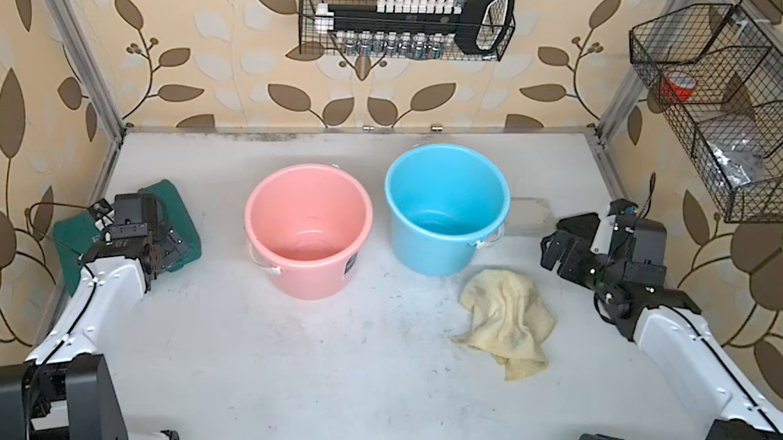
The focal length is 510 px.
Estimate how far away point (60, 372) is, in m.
0.449
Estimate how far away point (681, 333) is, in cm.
54.7
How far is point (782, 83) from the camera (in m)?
0.740
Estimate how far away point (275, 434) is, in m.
0.811
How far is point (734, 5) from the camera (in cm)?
82.9
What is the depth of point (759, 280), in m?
0.840
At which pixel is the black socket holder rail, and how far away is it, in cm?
(478, 19), 85.4 cm
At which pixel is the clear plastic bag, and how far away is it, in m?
(739, 165), 0.721 m
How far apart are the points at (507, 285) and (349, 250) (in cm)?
28.9
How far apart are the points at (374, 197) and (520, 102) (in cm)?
52.9
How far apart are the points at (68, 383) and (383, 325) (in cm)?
60.1
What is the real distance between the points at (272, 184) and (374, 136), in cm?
40.2
